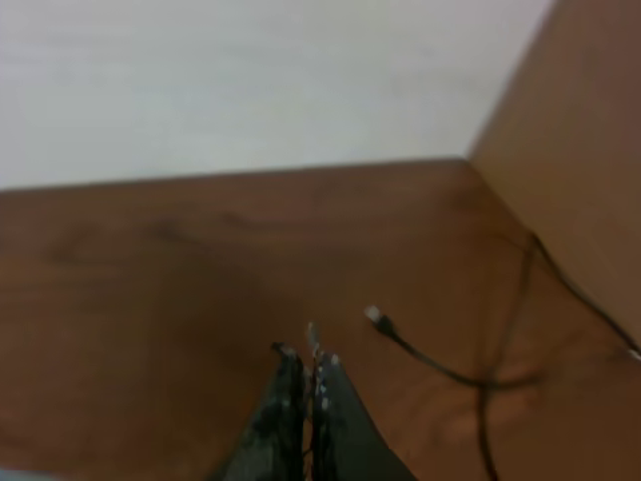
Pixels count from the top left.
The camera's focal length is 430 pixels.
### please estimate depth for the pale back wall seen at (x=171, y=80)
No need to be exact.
408mm

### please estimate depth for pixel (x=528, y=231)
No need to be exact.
590mm

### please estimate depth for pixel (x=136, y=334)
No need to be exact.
358mm

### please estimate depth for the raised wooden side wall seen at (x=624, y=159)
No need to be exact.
466mm

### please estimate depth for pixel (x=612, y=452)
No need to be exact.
398mm

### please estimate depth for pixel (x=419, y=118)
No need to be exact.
578mm

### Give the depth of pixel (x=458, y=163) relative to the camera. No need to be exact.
668mm

